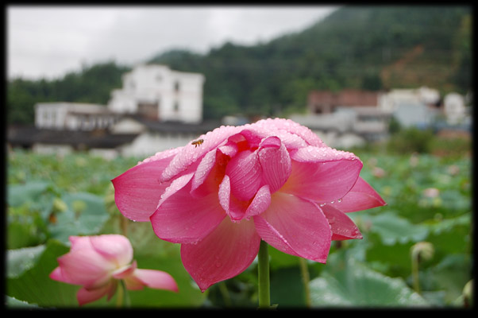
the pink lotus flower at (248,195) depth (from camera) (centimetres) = 56.9
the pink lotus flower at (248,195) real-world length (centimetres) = 21.5
